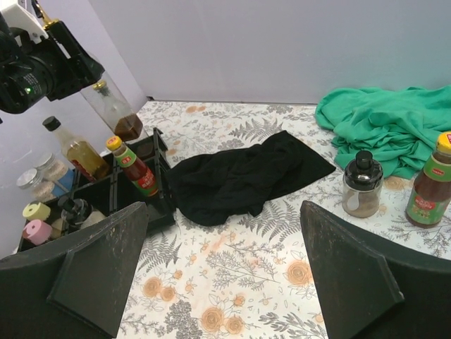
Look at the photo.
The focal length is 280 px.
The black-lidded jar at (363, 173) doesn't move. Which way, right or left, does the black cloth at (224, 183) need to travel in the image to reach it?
right
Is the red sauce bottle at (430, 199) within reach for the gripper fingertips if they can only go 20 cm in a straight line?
no
